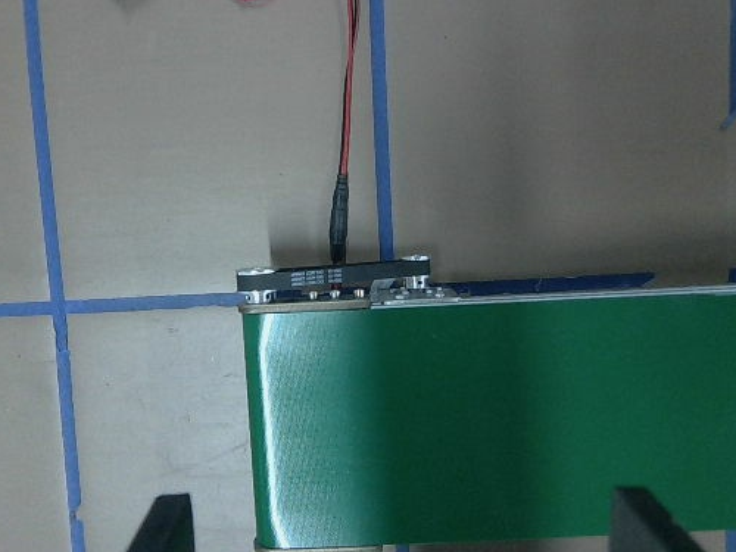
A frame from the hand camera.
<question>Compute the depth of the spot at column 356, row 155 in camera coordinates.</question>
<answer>about 476 millimeters</answer>
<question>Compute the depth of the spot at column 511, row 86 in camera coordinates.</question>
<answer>about 473 millimeters</answer>
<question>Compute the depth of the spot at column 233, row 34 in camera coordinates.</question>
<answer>about 467 millimeters</answer>
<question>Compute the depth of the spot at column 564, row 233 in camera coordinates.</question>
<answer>about 484 millimeters</answer>
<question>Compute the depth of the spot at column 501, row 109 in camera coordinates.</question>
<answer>about 474 millimeters</answer>
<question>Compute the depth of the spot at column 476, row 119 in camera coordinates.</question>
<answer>about 475 millimeters</answer>
